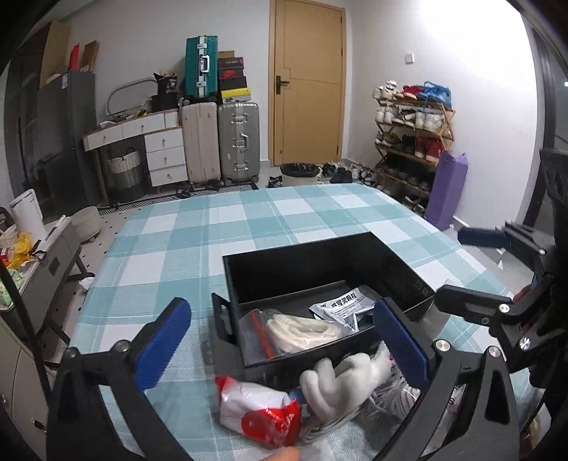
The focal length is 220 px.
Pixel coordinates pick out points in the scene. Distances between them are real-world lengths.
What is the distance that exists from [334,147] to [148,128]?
202.3 centimetres

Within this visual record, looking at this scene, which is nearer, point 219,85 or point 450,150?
point 450,150

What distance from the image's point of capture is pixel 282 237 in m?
0.38

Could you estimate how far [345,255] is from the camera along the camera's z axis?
25.7cm

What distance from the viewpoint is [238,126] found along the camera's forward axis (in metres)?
1.62

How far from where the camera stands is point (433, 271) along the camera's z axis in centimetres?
30.0

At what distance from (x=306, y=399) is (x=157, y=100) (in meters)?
2.04

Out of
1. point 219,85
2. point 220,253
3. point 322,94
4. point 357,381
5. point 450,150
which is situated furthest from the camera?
point 322,94

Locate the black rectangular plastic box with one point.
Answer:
(320, 262)

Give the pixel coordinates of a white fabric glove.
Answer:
(341, 376)

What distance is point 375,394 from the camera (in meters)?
0.12

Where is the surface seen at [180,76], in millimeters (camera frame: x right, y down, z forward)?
(-952, -1495, 1458)

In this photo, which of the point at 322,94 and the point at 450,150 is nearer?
the point at 450,150

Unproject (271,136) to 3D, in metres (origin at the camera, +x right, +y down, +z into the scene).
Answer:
(-0.112, -1.063, 2.152)

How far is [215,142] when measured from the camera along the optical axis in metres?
1.63

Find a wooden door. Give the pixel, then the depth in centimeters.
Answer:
(307, 85), 192.7 centimeters

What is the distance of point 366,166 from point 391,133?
65.3cm

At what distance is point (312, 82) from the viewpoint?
75.51 inches

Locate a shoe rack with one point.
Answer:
(412, 135)

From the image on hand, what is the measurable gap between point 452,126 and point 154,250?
181.1 centimetres

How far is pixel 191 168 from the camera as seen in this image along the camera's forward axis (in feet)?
5.53
